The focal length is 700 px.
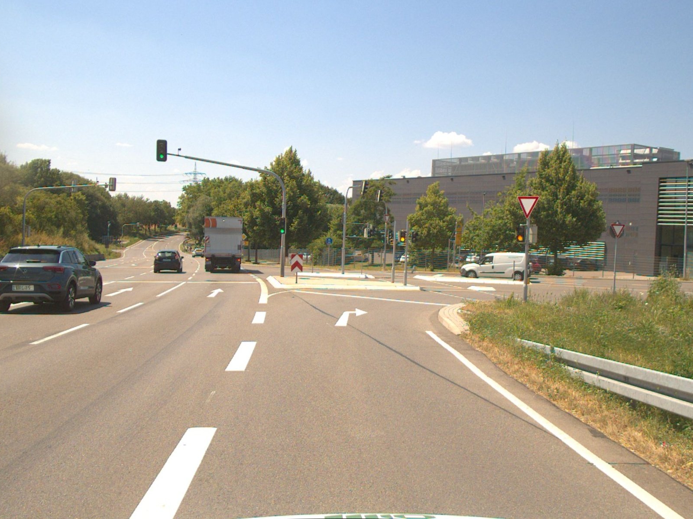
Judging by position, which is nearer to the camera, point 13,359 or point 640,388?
point 640,388

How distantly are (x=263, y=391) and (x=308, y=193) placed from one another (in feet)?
208

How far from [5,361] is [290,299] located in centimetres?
1329

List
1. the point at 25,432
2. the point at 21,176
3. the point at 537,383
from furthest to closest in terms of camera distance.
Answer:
the point at 21,176 → the point at 537,383 → the point at 25,432

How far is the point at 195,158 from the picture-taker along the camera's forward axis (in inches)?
1433

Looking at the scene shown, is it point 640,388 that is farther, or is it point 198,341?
point 198,341

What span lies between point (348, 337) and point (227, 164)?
25.6m

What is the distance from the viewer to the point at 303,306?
19692 millimetres

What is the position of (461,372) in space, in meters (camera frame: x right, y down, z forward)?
(1.49, 1.40, 9.12)

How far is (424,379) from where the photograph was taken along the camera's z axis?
8.61m

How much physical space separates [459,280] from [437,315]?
27.5 m

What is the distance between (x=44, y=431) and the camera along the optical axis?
19.3ft

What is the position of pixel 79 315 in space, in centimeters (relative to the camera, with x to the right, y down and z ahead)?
(-615, 124, 1608)

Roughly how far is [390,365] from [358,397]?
2314mm

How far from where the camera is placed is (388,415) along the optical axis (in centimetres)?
654

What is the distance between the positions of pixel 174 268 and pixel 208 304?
26.0 meters

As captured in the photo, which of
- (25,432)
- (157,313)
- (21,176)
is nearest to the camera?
(25,432)

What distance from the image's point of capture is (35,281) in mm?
15556

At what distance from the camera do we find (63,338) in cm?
1196

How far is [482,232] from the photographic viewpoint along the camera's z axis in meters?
66.8

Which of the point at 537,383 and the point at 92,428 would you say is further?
the point at 537,383

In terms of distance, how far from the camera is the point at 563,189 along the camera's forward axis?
5335 centimetres

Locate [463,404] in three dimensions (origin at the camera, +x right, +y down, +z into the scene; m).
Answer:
(1.18, 1.40, 7.11)
